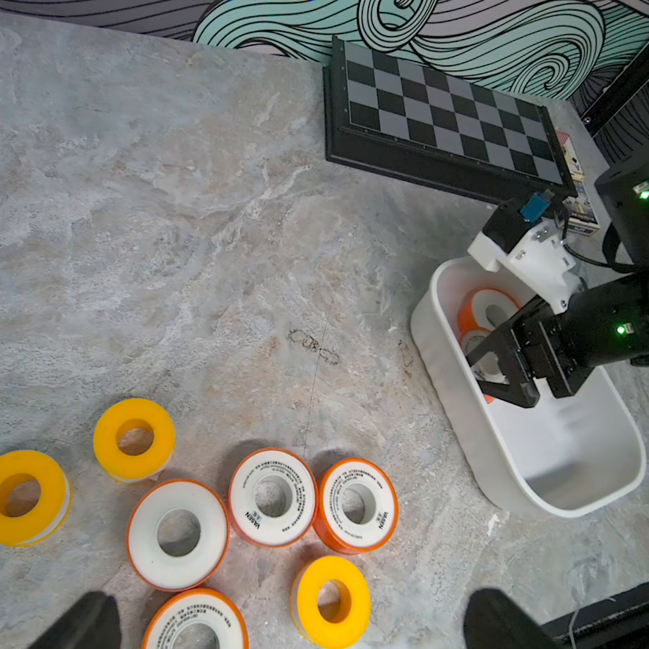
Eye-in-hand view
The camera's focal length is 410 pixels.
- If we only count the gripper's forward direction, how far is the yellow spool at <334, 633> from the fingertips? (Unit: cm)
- about 12.3 centimetres
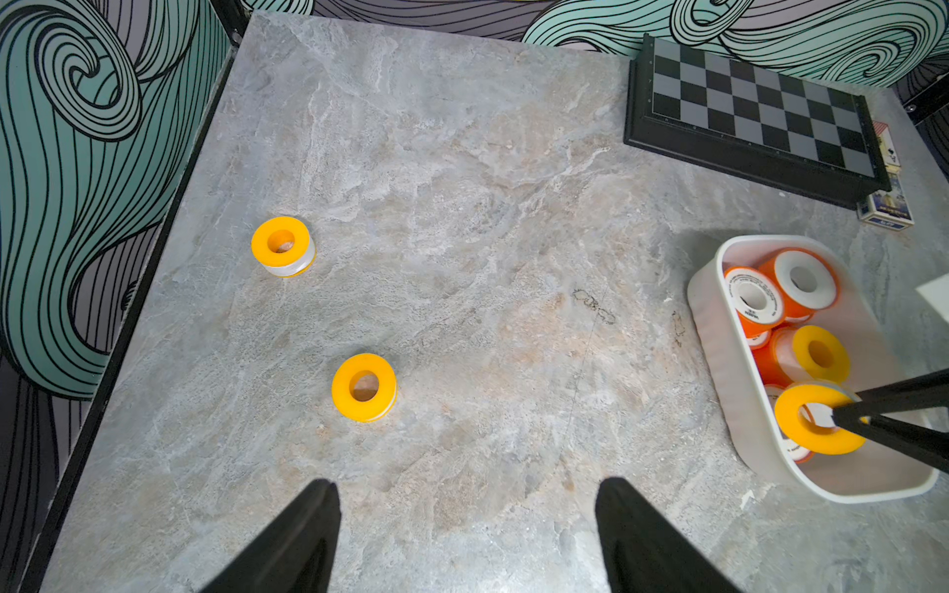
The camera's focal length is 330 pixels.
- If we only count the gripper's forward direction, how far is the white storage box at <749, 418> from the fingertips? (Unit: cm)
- about 17.7 centimetres
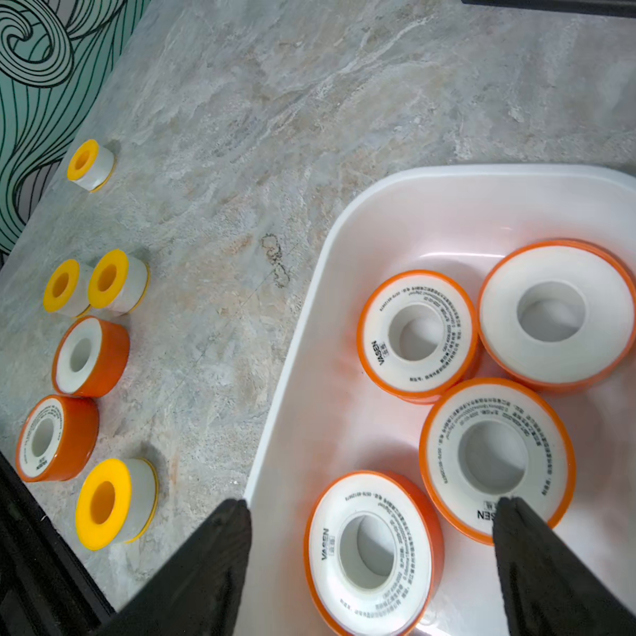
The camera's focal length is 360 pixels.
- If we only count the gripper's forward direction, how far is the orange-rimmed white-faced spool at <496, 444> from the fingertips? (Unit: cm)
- about 7.1 centimetres
